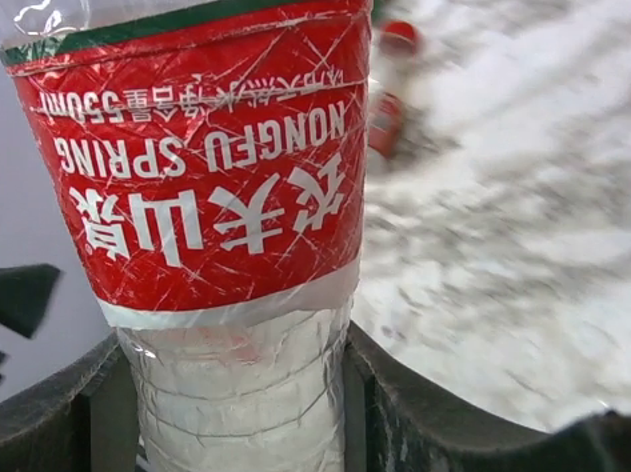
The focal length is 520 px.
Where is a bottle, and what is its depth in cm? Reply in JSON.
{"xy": [394, 50], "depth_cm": 49.1}
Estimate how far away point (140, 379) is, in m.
0.115
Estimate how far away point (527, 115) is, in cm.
40.5
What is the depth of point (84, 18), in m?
0.074
